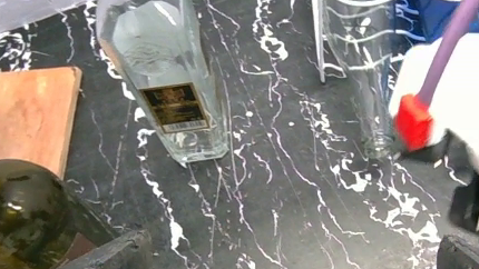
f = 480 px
**Does the end effector have to travel left to line up with the black-and-gold label at pixel (178,116)? Yes or no?**
Yes

**how far in front of the tool tip is the black-and-gold label at pixel (178,116), along the approach
(in m) Tell me briefly.**
About 0.244 m along the axis.

